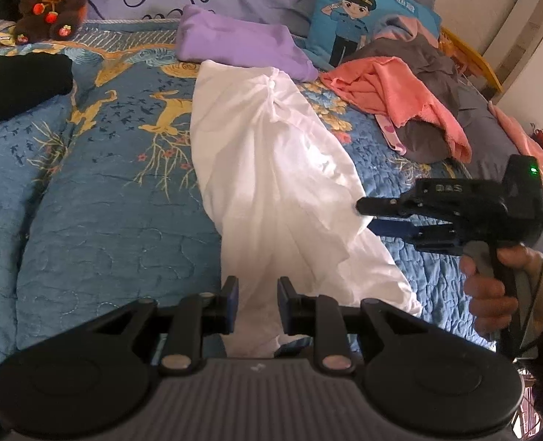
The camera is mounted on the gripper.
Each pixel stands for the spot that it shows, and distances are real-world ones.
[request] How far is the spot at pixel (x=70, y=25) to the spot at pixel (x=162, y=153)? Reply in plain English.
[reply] My estimate is 17.7in.
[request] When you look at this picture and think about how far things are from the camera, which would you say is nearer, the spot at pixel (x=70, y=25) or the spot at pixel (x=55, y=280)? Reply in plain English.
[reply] Going with the spot at pixel (x=55, y=280).
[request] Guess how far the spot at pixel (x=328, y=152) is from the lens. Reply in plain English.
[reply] 12.9in or so.
